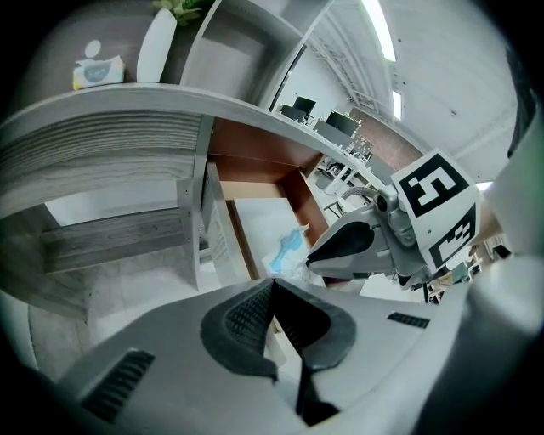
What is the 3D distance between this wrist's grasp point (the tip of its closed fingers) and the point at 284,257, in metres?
0.040

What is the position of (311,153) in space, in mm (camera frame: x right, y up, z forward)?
(71, 121, 218)

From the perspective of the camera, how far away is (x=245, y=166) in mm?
198

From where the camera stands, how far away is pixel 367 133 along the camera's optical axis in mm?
3600

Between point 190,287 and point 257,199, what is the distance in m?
0.610

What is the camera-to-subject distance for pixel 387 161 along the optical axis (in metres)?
3.399

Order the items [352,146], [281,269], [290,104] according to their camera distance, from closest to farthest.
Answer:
1. [281,269]
2. [352,146]
3. [290,104]

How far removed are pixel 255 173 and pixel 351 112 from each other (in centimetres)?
617.2

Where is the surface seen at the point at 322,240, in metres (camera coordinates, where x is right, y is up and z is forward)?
(0.067, -0.029, 0.168)

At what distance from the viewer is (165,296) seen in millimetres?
444

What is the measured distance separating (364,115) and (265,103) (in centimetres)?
579.1

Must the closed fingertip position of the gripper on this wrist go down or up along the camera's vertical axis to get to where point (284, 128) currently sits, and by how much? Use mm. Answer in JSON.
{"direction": "up", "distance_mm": 127}

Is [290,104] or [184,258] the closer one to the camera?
[184,258]

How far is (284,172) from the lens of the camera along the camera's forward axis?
25.4cm

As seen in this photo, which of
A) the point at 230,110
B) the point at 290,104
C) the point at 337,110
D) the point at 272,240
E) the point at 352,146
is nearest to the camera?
the point at 230,110

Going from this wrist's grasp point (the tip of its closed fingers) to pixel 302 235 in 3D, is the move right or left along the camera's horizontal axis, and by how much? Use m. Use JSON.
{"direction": "right", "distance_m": 0.036}

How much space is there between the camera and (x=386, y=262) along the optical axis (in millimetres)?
99

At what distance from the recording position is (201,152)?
0.109 m

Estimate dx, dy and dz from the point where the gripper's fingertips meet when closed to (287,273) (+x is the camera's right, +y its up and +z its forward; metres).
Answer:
(0.009, -0.010, 0.029)

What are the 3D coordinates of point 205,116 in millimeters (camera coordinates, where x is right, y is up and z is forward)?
(-58, 87, 85)

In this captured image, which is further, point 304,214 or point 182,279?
point 182,279

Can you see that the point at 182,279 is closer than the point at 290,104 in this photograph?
Yes

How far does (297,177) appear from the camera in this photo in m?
0.257

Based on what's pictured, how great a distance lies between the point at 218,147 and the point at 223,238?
0.101 metres

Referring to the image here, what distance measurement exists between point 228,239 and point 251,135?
11.9 cm

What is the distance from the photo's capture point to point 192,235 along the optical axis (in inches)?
7.96

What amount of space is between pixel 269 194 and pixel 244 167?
76 millimetres
